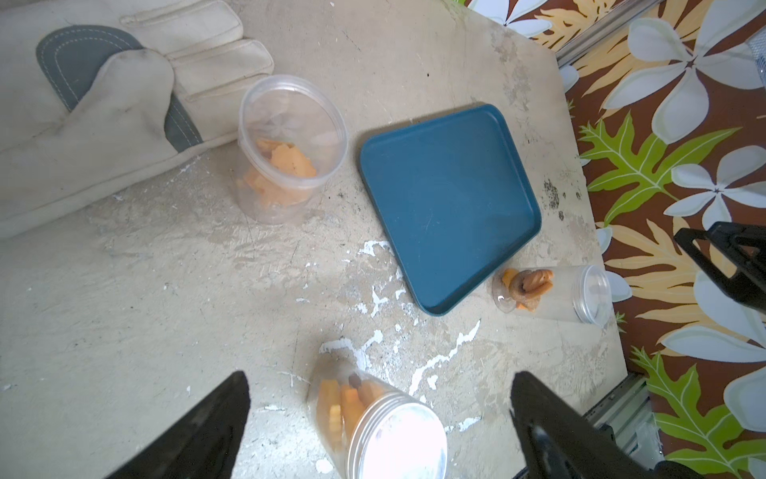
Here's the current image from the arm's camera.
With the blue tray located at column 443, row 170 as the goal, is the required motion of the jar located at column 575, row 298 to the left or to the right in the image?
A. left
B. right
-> A
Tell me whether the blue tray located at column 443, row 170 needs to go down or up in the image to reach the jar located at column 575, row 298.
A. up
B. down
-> B
